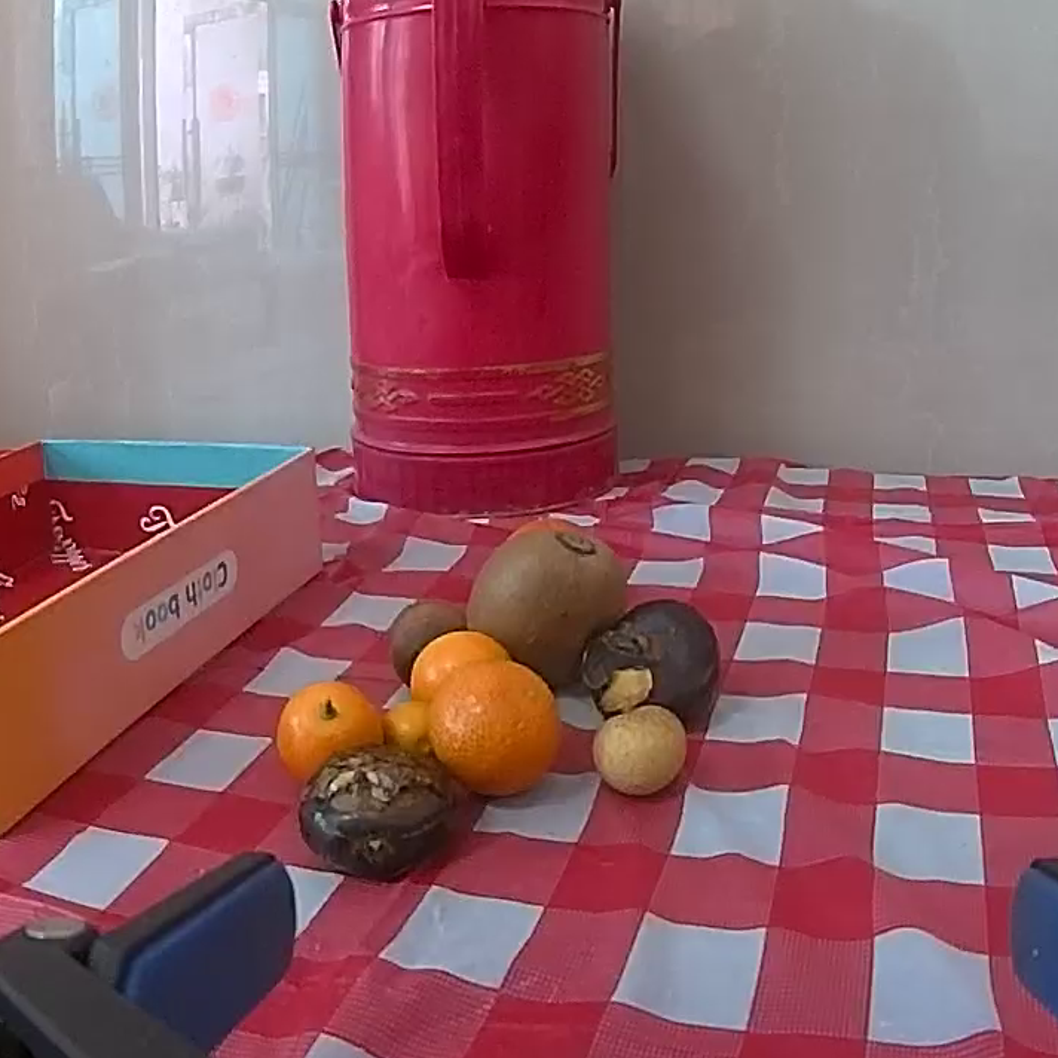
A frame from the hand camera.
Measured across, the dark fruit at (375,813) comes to 39 mm.
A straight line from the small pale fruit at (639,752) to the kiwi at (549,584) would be 73 mm long.
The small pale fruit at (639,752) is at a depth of 303 mm.
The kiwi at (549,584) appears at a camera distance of 350 mm.
